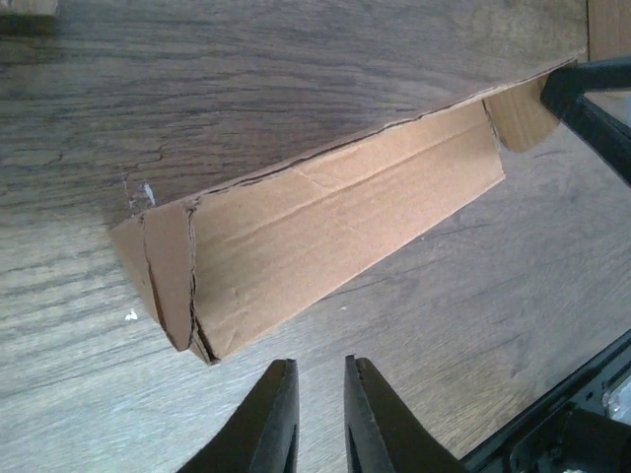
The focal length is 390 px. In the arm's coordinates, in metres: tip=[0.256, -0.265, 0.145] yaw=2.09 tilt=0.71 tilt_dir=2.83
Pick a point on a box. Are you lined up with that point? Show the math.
Box: pixel (224, 261)
Going straight down, the gripper lands at: (259, 347)
Error right in the image ≈ -0.012 m
Error up in the image ≈ 0.029 m
Image right, in the arm's axes = (cos(yaw), sin(yaw)) = (cos(2.09), sin(2.09)) = (-0.496, 0.868)
Image up, in the arm's axes = (-sin(yaw), cos(yaw)) = (-0.868, -0.496)
Move = error right × image right + error up × image up = -0.012 × (-0.496, 0.868) + 0.029 × (-0.868, -0.496) = (-0.019, -0.025) m
Goal = tip + move = (0.256, -0.265) + (-0.019, -0.025) = (0.237, -0.290) m
Length of the move = √((-0.019)² + (-0.025)²) = 0.031 m
Lined up (within 0.02 m)? 0.031 ≥ 0.02, so no
